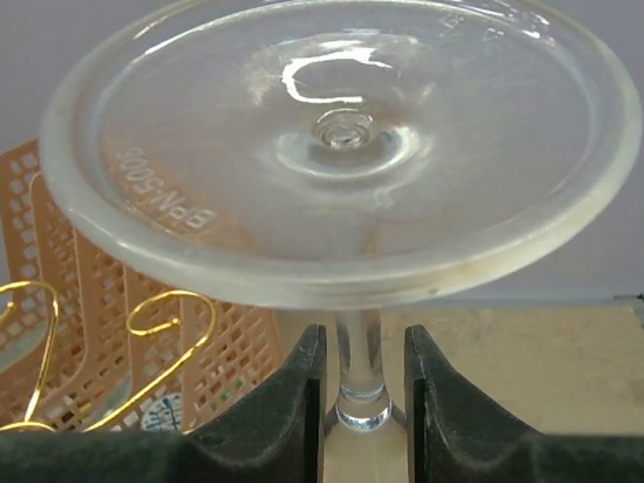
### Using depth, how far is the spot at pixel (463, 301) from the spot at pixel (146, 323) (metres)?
0.432 m

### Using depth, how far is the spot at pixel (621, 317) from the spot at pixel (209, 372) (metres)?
0.551 m

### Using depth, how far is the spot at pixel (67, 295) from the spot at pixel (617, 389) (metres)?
0.668 m

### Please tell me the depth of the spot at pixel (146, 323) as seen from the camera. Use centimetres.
55.6 cm

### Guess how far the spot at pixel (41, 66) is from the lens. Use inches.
25.3 in

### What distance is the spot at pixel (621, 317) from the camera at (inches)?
27.6 in

